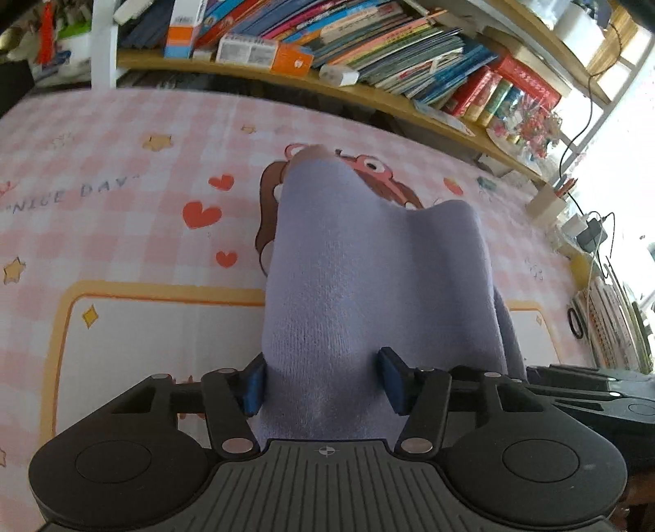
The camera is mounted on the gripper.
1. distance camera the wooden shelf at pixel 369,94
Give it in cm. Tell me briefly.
About 44.0 cm.
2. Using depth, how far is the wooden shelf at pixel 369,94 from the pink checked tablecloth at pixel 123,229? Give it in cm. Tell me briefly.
Around 42.8 cm.
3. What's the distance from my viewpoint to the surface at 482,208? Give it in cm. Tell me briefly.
Looks like 42.2 cm.
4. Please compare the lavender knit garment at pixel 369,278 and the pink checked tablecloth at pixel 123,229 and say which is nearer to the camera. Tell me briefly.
It looks like the lavender knit garment is nearer.
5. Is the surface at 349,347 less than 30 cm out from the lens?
Yep
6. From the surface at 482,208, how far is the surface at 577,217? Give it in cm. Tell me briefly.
24.3 cm or so.
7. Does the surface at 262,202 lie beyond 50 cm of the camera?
Nope
